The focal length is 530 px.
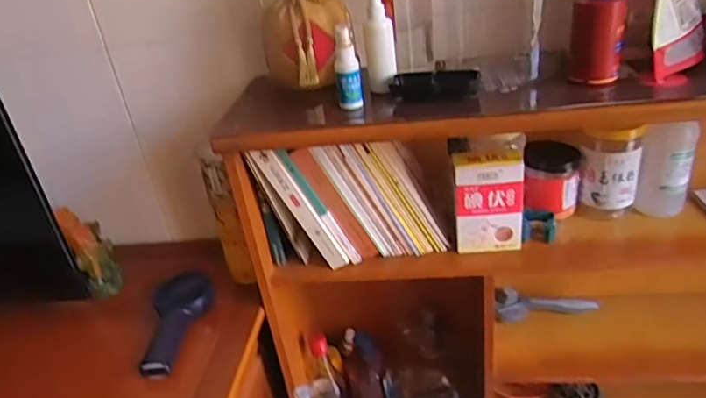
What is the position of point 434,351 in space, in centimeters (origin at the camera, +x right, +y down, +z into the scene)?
(14.8, 27.8, 96.6)

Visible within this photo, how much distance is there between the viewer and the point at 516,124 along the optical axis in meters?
0.69

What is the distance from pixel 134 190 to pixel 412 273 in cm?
55.8

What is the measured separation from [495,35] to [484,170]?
7.82 inches

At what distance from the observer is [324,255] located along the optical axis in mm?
781

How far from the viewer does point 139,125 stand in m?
0.94

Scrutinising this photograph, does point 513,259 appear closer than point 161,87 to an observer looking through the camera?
Yes

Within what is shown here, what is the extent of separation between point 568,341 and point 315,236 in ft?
1.80

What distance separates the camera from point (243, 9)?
2.700ft

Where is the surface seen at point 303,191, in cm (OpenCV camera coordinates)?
(-7.0, -1.0, 74.4)

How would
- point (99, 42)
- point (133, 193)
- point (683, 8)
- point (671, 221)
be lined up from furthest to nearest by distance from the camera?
point (133, 193) → point (99, 42) → point (671, 221) → point (683, 8)

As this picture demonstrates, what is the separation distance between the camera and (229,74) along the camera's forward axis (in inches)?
34.75

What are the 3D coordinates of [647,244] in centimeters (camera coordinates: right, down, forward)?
(46.6, 7.1, 83.0)

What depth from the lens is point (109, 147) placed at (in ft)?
3.13

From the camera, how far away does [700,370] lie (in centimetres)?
90.0

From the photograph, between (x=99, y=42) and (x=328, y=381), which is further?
(x=328, y=381)

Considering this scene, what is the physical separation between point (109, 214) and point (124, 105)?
0.727 feet

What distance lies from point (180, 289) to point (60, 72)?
0.42m

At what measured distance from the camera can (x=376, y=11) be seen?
0.68 metres

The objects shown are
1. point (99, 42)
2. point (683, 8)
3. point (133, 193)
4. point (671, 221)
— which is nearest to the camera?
point (683, 8)

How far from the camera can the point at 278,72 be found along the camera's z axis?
30.08 inches

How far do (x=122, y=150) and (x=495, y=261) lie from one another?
0.68 metres

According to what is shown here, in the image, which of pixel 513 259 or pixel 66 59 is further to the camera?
pixel 66 59
